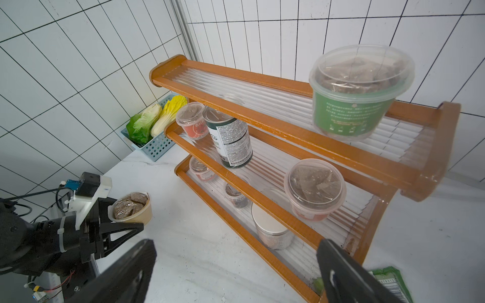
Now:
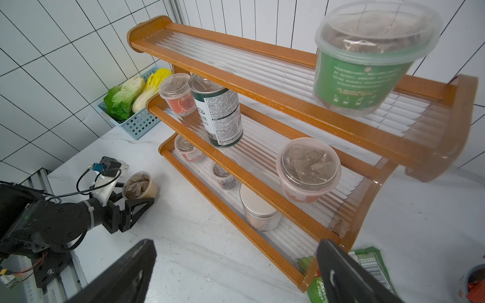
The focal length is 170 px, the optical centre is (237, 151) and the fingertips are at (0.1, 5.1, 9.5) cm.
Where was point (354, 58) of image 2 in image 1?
[341, 98]
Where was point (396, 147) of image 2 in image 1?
[388, 170]
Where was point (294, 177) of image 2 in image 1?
[301, 197]
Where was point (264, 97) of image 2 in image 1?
[268, 126]
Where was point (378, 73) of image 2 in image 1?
[364, 108]
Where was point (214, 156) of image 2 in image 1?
[226, 177]
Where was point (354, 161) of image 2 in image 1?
[361, 179]
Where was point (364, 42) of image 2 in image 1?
[348, 85]
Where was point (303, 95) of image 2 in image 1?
[306, 122]
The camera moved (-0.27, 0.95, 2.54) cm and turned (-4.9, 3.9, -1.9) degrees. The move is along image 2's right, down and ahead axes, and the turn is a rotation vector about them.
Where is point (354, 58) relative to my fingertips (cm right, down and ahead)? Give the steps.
Match in image 1: (341, 98)
Lens distortion: small
With the camera's turn undone = (341, 98) rotated by (4.9, -3.9, 1.9) degrees = (330, 87)
Shift in y = 87 - 58 = 29 px
Pixels from centre = 87 - 151 = -64 px
Depth = (focal length * move down - pixels from centre * move ahead) / shift = (170 * 0.95 - (-64) * 2.54) / 29 = (161.5 - (-162.56)) / 29 = 324.06 / 29 = 11.2 cm
Right of the camera ≈ 7.7 cm
Down from the camera ≈ -5.7 cm
Offset = (right, down, depth) - fingertips = (7.7, -5.7, 11.2) - (0.1, 5.1, 9.5) = (7.6, -10.8, 1.7) cm
Is that point where the fingertips would close? no
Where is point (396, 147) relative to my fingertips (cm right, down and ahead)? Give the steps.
Match in image 1: (388, 170)
Lens distortion: small
With the camera's turn undone = (388, 170) rotated by (4.9, -3.9, 1.9) degrees = (367, 159)
Shift in x = 367 - 396 = -29 px
Pixels from centre = 367 - 237 = 130 px
Depth = (focal length * move right - pixels from centre * move ahead) / shift = (170 * (-0.27) - 130 * 2.54) / (-29) = (-45.9 - 330.2) / (-29) = -376.1 / (-29) = 13.0 cm
Right of the camera = (x - centre x) * depth / focal length = (396 - 237) * 13.0 / 170 = 12.2 cm
Down from the camera = (y - centre y) * depth / focal length = (147 - 151) * 13.0 / 170 = -0.3 cm
Offset = (right, down, depth) - fingertips = (12.2, -0.3, 13.0) - (0.1, 5.1, 9.5) = (12.1, -5.4, 3.5) cm
Is that point where the fingertips would close? no
